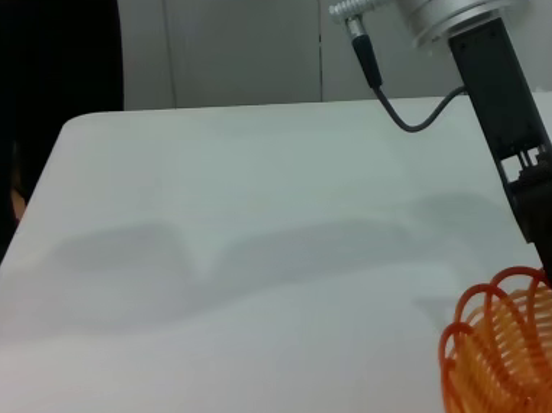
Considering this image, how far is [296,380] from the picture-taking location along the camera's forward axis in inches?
18.81

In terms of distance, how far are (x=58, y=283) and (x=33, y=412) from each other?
0.118 metres

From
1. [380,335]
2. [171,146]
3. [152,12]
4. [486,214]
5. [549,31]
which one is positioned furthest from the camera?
[152,12]

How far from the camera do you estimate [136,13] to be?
206.4 centimetres

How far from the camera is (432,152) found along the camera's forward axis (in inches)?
28.12

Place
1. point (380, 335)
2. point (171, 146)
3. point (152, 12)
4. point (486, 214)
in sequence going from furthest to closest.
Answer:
point (152, 12) > point (171, 146) > point (486, 214) > point (380, 335)

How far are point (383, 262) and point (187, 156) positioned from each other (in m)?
0.223

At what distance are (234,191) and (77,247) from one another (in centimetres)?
12.5

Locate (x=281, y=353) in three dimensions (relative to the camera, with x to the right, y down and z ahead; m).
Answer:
(0.003, 0.082, 0.498)

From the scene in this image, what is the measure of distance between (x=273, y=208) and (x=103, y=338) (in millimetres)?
175

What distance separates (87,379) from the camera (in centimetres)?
48.9

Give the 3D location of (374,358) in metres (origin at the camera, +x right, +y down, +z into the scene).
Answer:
(0.055, 0.085, 0.490)

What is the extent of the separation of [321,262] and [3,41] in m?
0.683

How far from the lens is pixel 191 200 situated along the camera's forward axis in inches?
26.03

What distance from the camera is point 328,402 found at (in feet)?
1.513

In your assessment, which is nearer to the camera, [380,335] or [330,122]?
[380,335]

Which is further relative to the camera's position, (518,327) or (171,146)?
(171,146)

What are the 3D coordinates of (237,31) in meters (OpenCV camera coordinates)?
(-0.091, -0.418, 2.077)

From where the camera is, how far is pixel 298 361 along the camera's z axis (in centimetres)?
49.1

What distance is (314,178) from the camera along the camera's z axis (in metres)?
0.683

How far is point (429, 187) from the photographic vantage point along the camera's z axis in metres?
0.661

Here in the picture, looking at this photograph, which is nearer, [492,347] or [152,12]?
[492,347]

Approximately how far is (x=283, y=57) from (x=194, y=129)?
136.6 centimetres
